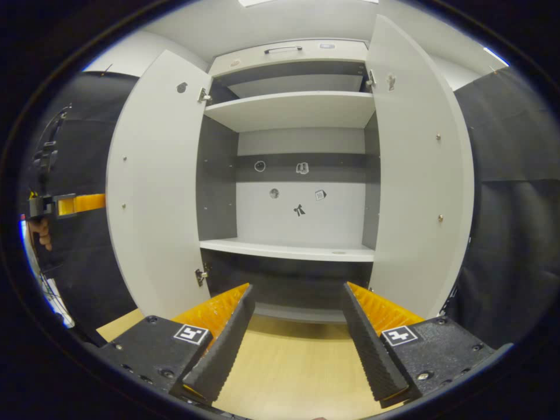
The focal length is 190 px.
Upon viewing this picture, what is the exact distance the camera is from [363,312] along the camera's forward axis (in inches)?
3.64

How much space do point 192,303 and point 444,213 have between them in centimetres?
61.5

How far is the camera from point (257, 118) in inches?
20.98

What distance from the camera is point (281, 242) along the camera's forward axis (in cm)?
71.7

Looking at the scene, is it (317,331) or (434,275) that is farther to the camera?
(317,331)

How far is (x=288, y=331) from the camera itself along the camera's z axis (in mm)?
495

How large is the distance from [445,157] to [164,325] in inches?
10.17

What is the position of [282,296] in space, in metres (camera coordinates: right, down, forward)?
(0.003, 0.360, 0.620)

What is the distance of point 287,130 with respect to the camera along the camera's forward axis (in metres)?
0.643

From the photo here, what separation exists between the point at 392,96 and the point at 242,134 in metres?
0.595

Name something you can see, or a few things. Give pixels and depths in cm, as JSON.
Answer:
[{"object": "hinge", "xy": [200, 276], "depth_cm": 49.8}]

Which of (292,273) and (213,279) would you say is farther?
(292,273)

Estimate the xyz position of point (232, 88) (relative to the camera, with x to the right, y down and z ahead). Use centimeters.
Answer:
(-18.6, -49.8, 53.2)

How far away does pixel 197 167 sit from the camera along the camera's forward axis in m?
0.483

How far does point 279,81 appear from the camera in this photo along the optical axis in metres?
0.492

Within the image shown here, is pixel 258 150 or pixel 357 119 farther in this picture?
pixel 258 150

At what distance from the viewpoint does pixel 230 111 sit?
45.6 centimetres

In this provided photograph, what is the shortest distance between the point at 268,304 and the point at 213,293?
0.194 meters
